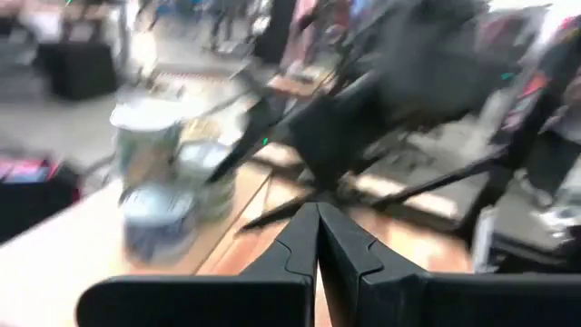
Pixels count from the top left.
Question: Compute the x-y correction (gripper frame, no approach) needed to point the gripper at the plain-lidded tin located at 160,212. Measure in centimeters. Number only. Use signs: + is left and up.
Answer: 16.5, -11.2

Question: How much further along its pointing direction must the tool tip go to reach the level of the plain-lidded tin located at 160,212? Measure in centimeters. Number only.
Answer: 20.7

